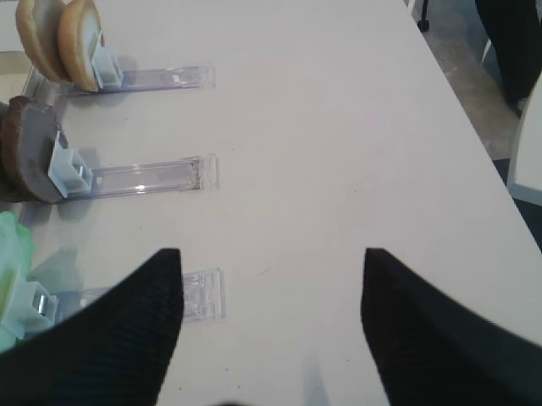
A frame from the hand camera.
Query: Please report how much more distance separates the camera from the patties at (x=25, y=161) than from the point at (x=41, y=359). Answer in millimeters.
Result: ~256 mm
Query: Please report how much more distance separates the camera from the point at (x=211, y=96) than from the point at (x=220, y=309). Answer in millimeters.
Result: ~151 mm
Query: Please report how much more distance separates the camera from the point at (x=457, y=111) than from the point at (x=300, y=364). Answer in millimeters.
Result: ~157 mm
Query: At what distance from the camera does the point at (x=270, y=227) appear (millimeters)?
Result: ~368 mm
